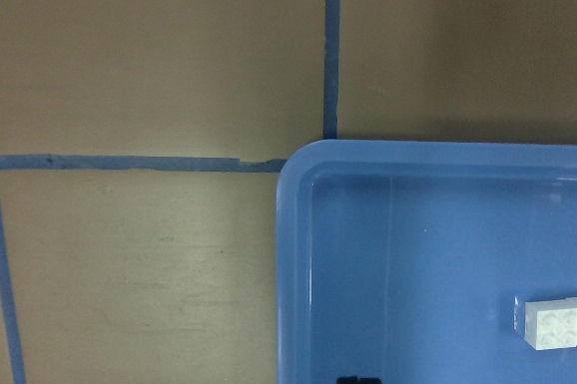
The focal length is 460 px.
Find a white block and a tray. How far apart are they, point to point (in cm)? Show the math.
White block: at (573, 321), depth ≈ 34.7 cm
Tray: at (417, 246), depth ≈ 34.8 cm
Gap in the image plane ≈ 13.0 cm
Depth gap = 34.8 - 34.7 = 0.1 cm
Distance = √(gap in the image plane² + depth gap²) = √(13.0² + 0.1²) = 13.0 cm
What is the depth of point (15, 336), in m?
0.351
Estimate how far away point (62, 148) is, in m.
0.321
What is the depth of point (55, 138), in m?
0.319
